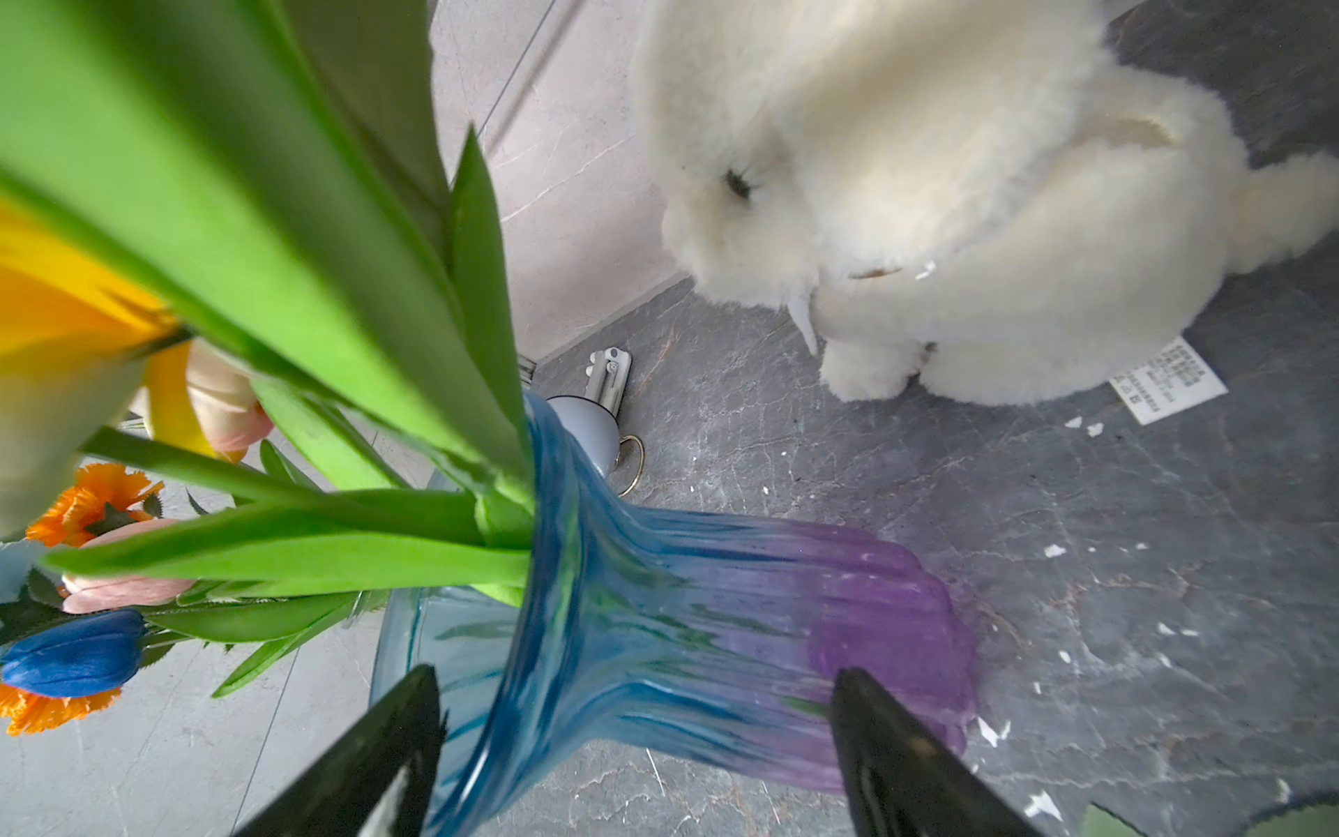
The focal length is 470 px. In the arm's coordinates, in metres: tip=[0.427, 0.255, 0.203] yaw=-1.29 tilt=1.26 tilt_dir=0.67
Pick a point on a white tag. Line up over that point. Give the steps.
White tag: at (1174, 381)
Where the gripper would land: (648, 686)
Gap right in the picture ≈ 0.109 m
Gap up in the picture ≈ 0.107 m
Picture right, in the arm's axes = (cos(yaw), sin(yaw)) = (cos(-1.29), sin(-1.29)) = (0.277, -0.961)
Picture up, in the arm's axes = (-sin(yaw), cos(yaw)) = (0.961, 0.277)
Move = gap right × picture right + gap up × picture up = 0.109 × (0.277, -0.961) + 0.107 × (0.961, 0.277) = (0.133, -0.075) m
Target = tip + move = (0.427, 0.255) + (0.133, -0.075) = (0.560, 0.180) m
Distance to move = √(0.133² + (-0.075)²) = 0.153 m
Lined up already (within 0.02 m)? 0.153 ≥ 0.02, so no
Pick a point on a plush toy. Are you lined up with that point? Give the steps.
Plush toy: at (1006, 201)
Where the gripper would land: (648, 686)
Gap right in the picture ≈ 0.088 m
Gap up in the picture ≈ 0.088 m
Picture right, in the arm's axes = (cos(yaw), sin(yaw)) = (cos(-1.29), sin(-1.29)) = (0.277, -0.961)
Picture up, in the arm's axes = (-sin(yaw), cos(yaw)) = (0.961, 0.277)
Move = gap right × picture right + gap up × picture up = 0.088 × (0.277, -0.961) + 0.088 × (0.961, 0.277) = (0.109, -0.060) m
Target = tip + move = (0.427, 0.255) + (0.109, -0.060) = (0.536, 0.195) m
Distance to move = √(0.109² + (-0.060)²) = 0.124 m
Lined up (within 0.02 m)? 0.124 ≥ 0.02, so no
